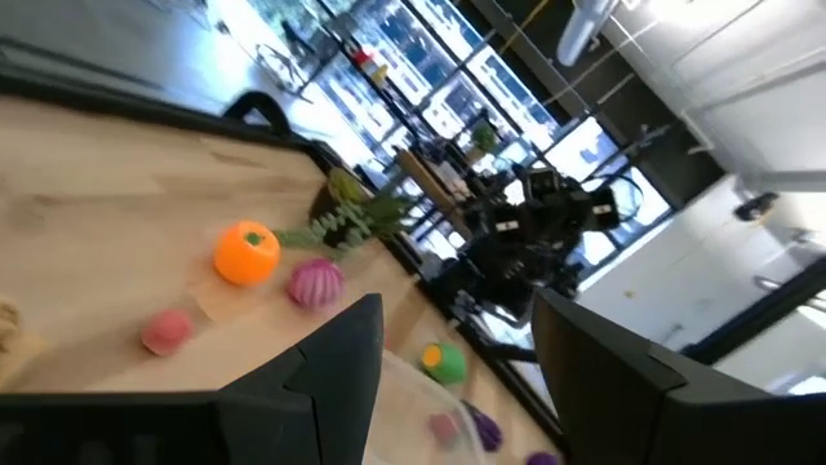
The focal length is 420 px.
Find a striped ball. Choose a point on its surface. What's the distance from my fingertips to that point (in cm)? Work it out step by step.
Where the fingertips would meet: pixel (455, 310), depth ≈ 11.0 cm
Striped ball: pixel (316, 282), depth ≈ 40.8 cm
Forward = object depth - fingertip depth = 40.8 - 11.0 = 29.8 cm
Right of the fingertips ≈ -10.7 cm
Down from the fingertips ≈ 2.5 cm
Straight-line distance = √(forward² + right² + down²) = √(29.8² + (-10.7)² + 2.5²) = 31.8 cm
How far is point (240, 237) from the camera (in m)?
0.344
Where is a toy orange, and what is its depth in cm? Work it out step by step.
Location: (248, 251)
Edges: (227, 280), (265, 228)
Size in the image = √((265 - 227)² + (280 - 228)²) = 64 px
Real size ≈ 5.4 cm
Depth = focal length × real size / size in the image = 420 × 5.4 / 64 = 35.4 cm
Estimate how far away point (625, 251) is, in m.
4.379
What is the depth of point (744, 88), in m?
3.276
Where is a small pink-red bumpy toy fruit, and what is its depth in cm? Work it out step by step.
Location: (171, 328)
Edges: (154, 316), (180, 345)
Size in the image = √((180 - 154)² + (345 - 316)²) = 39 px
Real size ≈ 2.4 cm
Depth = focal length × real size / size in the image = 420 × 2.4 / 39 = 25.8 cm
